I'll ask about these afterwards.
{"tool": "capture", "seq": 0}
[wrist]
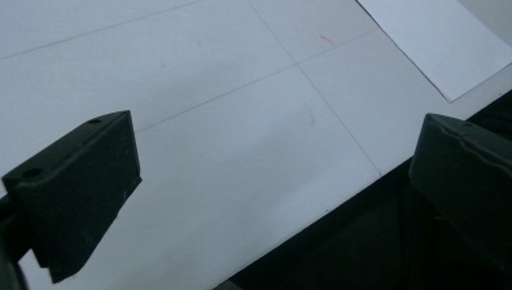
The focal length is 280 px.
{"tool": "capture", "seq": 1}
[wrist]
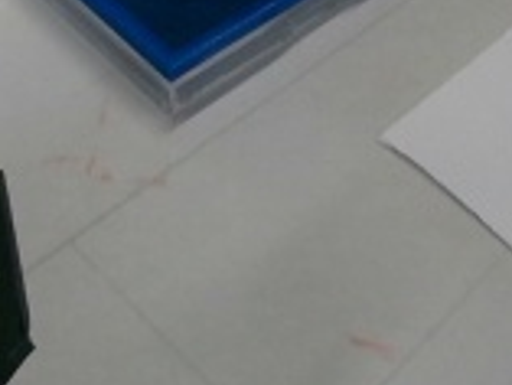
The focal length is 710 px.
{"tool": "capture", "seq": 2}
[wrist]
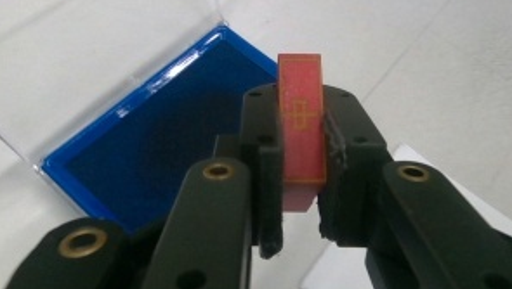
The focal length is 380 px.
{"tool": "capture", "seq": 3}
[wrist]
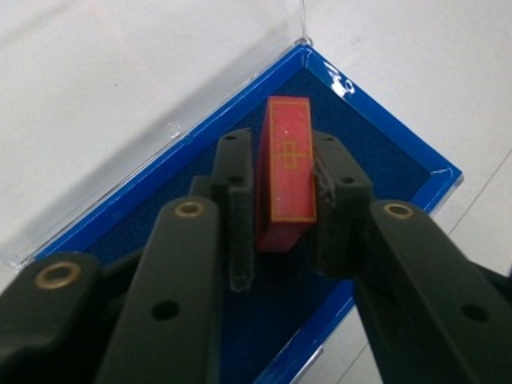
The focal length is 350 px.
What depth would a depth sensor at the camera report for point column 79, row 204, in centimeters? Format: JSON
{"value_cm": 13.1}
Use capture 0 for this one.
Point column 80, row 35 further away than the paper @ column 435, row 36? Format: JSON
{"value": false}
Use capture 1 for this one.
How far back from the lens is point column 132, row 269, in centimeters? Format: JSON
{"value_cm": 20.5}
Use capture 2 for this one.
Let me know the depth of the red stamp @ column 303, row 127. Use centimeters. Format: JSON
{"value_cm": 10.2}
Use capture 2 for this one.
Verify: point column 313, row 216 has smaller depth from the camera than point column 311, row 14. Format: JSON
{"value": true}
